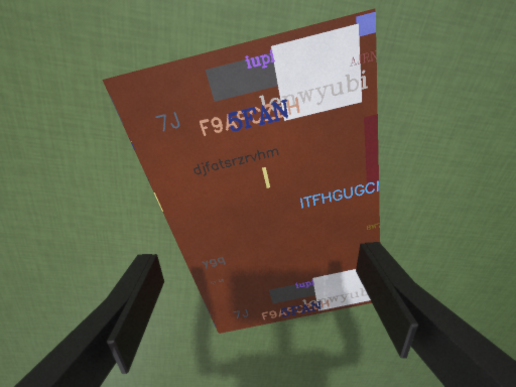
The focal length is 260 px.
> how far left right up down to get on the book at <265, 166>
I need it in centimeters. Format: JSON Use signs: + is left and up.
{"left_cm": -0.5, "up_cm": 2.5}
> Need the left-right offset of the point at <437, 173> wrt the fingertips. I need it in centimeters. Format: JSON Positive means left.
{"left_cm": -12.0}
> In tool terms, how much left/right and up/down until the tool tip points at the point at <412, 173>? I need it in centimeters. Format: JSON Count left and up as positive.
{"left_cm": -10.3, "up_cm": 1.4}
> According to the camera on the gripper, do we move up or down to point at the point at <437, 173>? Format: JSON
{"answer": "up"}
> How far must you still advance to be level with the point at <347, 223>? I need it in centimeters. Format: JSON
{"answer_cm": 5.5}
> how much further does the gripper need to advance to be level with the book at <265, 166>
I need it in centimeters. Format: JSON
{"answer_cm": 5.3}
